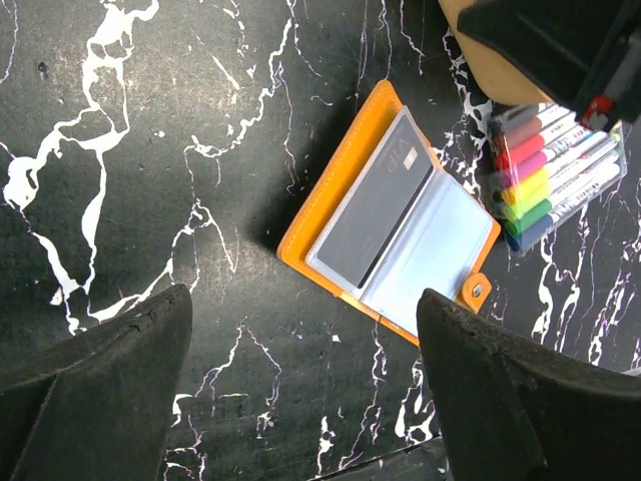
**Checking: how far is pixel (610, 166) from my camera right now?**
34.3 centimetres

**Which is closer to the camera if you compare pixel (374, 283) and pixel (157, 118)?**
pixel (157, 118)

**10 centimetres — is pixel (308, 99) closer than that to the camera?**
no

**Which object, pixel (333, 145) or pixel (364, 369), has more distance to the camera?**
pixel (364, 369)

